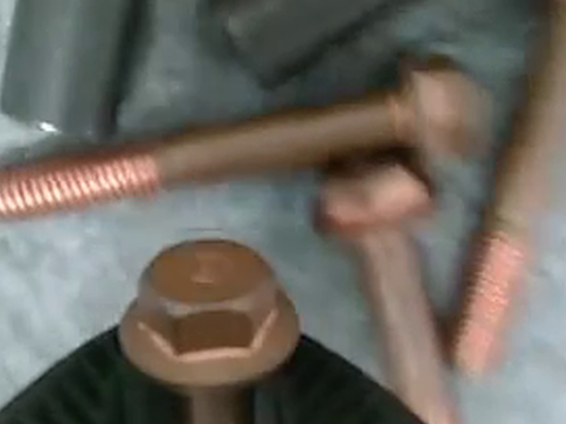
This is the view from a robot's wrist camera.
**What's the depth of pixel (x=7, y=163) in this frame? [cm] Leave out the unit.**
14.8

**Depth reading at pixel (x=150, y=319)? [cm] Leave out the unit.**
11.5

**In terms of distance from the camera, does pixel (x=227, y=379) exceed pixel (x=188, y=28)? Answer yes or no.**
no

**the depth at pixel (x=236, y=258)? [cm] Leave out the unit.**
11.9

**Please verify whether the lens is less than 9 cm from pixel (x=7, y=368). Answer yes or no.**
no

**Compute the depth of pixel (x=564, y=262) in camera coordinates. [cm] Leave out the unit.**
16.4

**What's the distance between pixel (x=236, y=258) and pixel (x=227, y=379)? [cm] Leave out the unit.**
1.5

